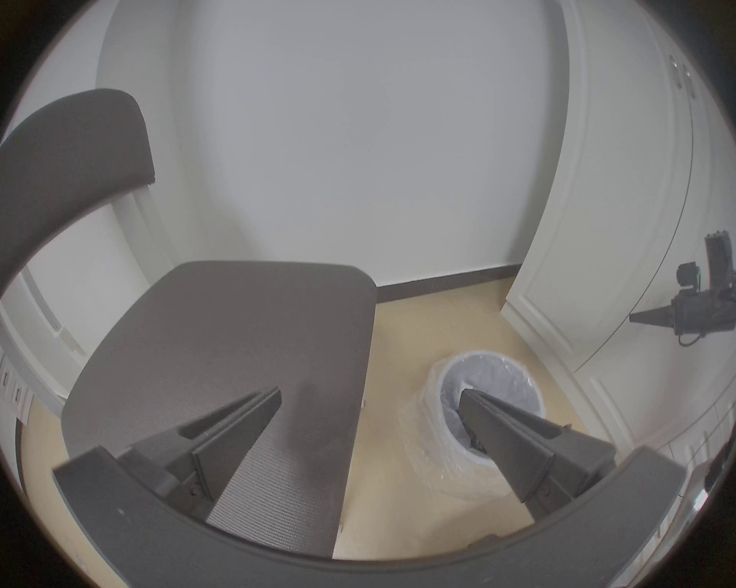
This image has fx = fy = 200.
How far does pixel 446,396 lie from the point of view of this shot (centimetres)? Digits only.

34.4

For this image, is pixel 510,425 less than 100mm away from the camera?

yes

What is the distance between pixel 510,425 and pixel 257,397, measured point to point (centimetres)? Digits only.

10.4

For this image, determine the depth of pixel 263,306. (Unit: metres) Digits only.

0.193

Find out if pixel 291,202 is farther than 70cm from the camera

no

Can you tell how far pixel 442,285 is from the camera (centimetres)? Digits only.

87.5

